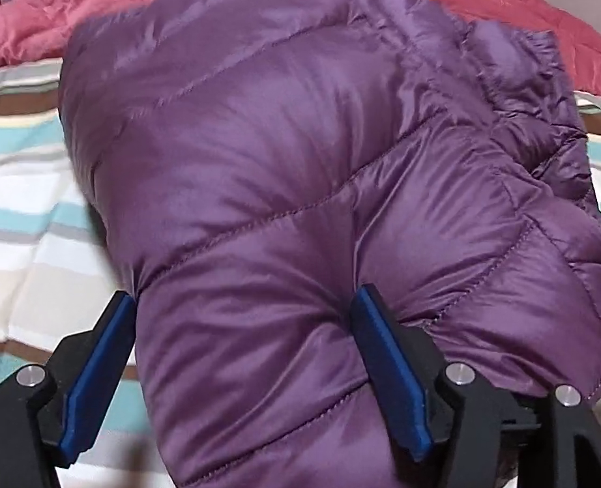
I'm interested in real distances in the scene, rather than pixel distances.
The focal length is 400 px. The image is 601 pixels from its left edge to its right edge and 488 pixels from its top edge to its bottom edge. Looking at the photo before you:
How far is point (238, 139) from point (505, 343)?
4.32 inches

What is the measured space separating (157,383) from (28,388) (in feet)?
0.133

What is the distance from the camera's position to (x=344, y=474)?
0.084 m

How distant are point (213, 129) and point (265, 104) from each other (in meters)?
0.021

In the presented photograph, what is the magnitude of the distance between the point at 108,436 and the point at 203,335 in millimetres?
90

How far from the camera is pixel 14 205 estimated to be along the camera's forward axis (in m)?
0.229

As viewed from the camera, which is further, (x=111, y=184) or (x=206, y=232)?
(x=111, y=184)

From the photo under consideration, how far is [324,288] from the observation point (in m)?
0.119

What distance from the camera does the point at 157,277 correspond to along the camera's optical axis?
0.370ft

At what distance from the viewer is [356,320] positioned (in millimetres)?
112

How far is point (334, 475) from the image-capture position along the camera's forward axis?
0.084 m

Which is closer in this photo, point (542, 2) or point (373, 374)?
point (373, 374)

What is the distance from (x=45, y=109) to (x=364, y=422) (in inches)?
14.67

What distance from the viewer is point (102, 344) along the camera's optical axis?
0.086 metres

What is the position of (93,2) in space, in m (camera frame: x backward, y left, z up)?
(-0.562, 0.366, 0.435)

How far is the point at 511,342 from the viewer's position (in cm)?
11.1

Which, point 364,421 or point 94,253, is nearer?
point 364,421

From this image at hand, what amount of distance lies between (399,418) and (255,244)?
63mm

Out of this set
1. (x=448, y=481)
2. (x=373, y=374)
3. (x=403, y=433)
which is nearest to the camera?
(x=448, y=481)

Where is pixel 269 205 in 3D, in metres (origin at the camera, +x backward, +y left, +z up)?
(-0.124, 0.010, 0.012)

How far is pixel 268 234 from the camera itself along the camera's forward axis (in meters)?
0.118

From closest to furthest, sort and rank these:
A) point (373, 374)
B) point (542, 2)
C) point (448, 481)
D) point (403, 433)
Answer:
point (448, 481)
point (403, 433)
point (373, 374)
point (542, 2)

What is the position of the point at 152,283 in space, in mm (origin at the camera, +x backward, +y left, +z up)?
(-114, 44, -12)
